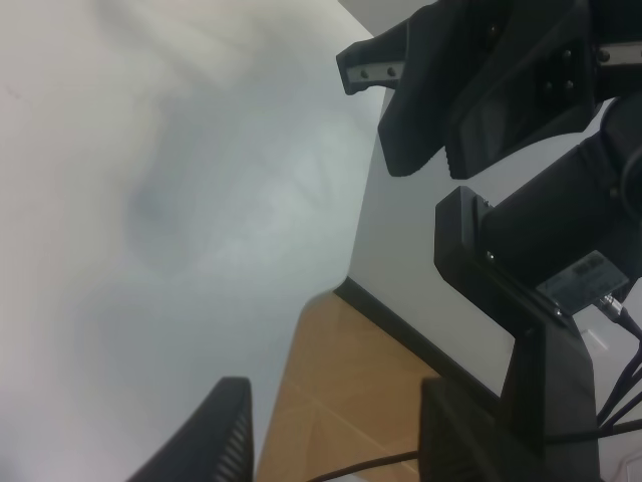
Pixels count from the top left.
Distance of the spot at 77,236 from camera < 32 centimetres?
1. Yes
2. No
1.
Let me know whether the spot at 346,99 is farther from the camera than 80 centimetres.
1. No
2. Yes
1.
Camera-to-spot at 44,236 range?
1. 12 centimetres
2. 23 centimetres
2.
Find the depth of the spot at 108,446.
1. 20 centimetres
2. 9 centimetres
1.
Find the depth of the spot at 155,254.
1. 81 centimetres
2. 26 centimetres
3. 46 centimetres
2.
How far would I have to move to get from the spot at 44,236 to the spot at 263,260 in a straight line?
1. 10 centimetres
2. 43 centimetres
3. 27 centimetres
4. 17 centimetres
1.
What is the distance between the camera and the spot at 263,260?
1. 30 centimetres
2. 47 centimetres
3. 73 centimetres
4. 114 centimetres
1.
